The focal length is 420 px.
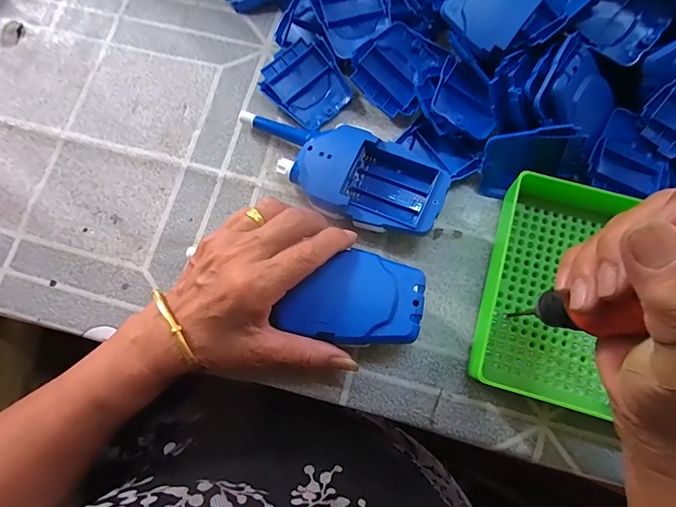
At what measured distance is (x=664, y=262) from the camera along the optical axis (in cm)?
13.7

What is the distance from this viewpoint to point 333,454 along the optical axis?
0.281 meters

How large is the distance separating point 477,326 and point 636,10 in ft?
0.807

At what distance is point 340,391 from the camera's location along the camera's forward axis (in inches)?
11.34

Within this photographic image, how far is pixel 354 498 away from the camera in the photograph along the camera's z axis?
248 mm

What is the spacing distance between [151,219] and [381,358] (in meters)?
0.201

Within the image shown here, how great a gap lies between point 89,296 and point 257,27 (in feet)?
0.820

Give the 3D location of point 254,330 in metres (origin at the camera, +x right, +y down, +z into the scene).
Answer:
(-0.051, 0.047, 0.256)

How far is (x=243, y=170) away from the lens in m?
0.323

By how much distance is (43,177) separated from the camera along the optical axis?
32.3cm

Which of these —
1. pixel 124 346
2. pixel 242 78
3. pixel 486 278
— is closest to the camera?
pixel 124 346

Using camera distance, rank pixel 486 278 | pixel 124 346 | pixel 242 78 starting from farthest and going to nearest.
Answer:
pixel 242 78
pixel 486 278
pixel 124 346

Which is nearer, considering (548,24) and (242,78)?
(548,24)

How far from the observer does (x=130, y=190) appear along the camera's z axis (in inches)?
12.64

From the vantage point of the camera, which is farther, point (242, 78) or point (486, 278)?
point (242, 78)

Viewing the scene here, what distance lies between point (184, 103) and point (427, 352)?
0.269 meters

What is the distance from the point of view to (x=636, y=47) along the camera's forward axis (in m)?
0.286

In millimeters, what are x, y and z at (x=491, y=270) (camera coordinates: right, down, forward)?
(111, 12, 301)

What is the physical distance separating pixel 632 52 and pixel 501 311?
0.200 metres

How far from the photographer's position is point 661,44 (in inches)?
11.01

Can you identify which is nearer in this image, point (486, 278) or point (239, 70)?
point (486, 278)

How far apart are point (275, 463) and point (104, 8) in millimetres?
384

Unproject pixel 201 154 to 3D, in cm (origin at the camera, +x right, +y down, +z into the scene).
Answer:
(-10.7, -7.8, 32.6)
